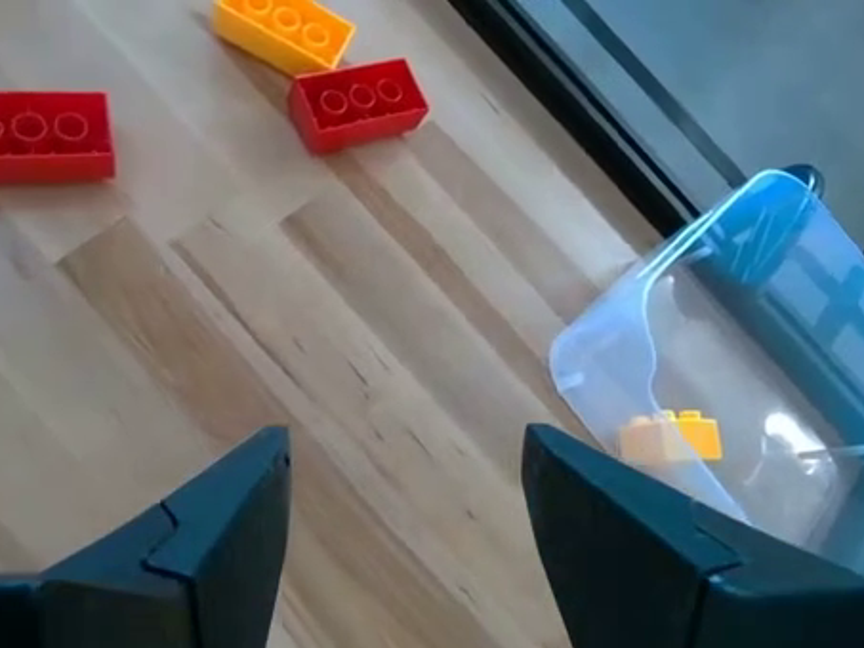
Q: fingertip offset to the red block at (23, 136) in gripper frame?
Estimate: 14.8 cm left, 4.8 cm up and 17.2 cm forward.
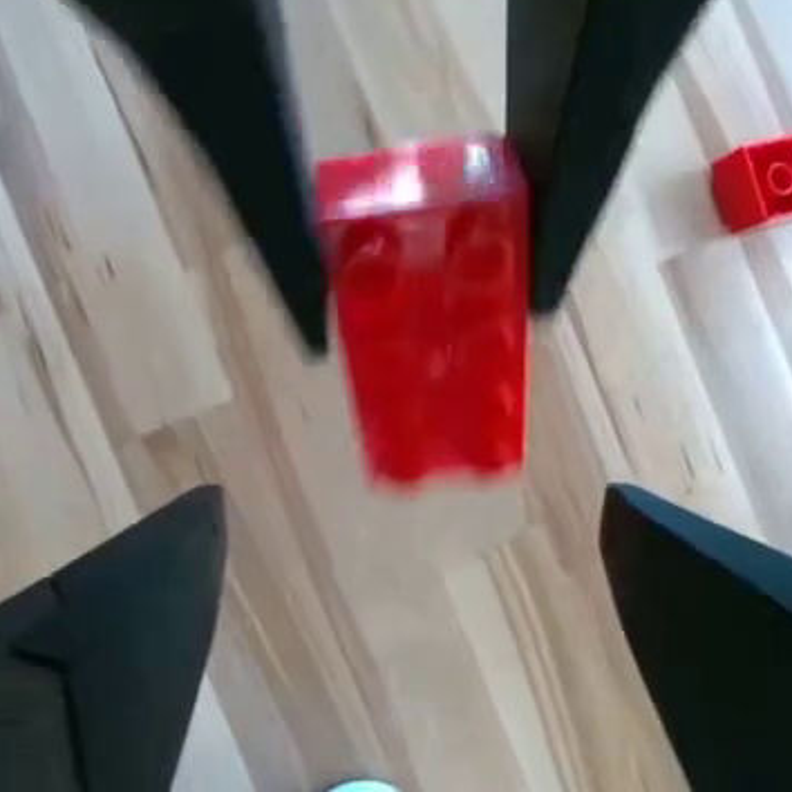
Q: fingertip offset to the red block at (788, 175) in gripper frame?
Estimate: 16.9 cm right, 3.5 cm up and 21.4 cm forward.
